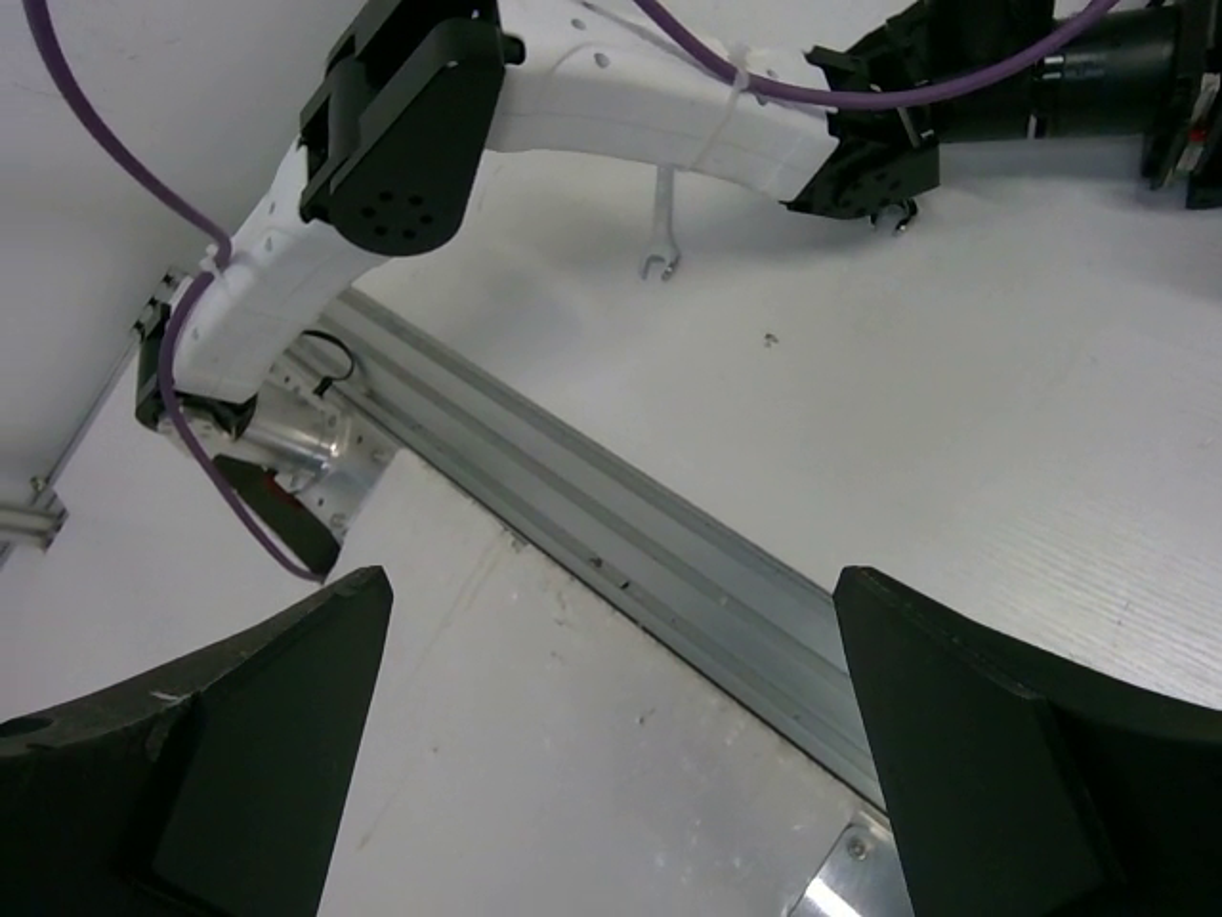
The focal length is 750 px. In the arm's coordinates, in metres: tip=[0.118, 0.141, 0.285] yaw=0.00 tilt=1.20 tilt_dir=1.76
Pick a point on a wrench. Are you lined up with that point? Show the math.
Wrench: at (663, 253)
Spot straight below the gripper: (865, 656)
Offset right in the image ≈ -0.106 m
Offset up in the image ≈ 0.280 m
Image right, in the arm's axes = (cos(yaw), sin(yaw)) = (cos(0.00), sin(0.00)) = (1.000, 0.000)
Image up, in the arm's axes = (-sin(yaw), cos(yaw)) = (0.000, 1.000)
Move = offset right × image right + offset up × image up = -0.106 × (1.000, 0.000) + 0.280 × (0.000, 1.000) = (-0.106, 0.280) m
Goal = tip + move = (0.118, 0.141) + (-0.106, 0.280) = (0.012, 0.421) m
Distance to move = √((-0.106)² + 0.280²) = 0.299 m
Lined up (within 0.02 m)? 0.299 ≥ 0.02, so no
